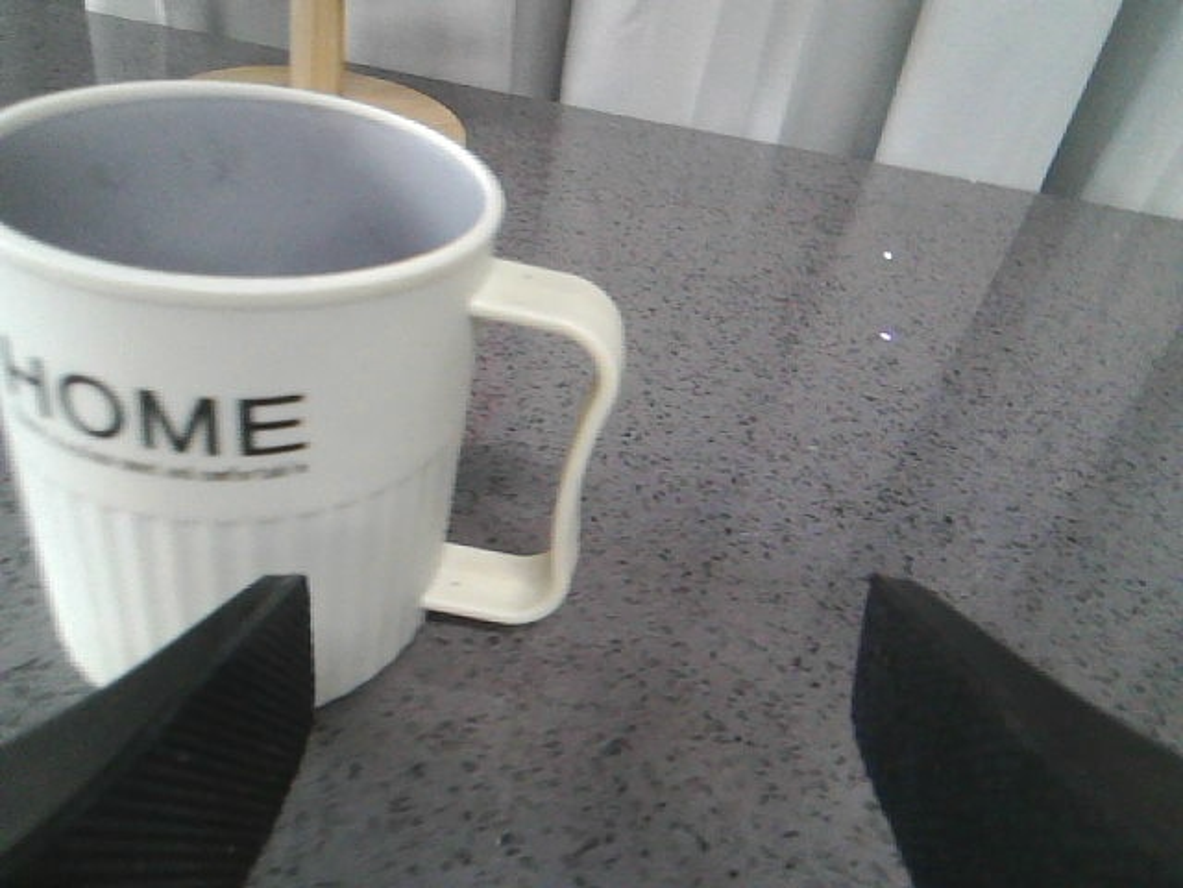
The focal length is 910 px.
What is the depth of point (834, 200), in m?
0.461
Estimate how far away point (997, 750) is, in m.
0.089
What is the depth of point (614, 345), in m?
0.156
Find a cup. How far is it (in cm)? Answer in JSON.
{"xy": [207, 370], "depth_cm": 12.5}
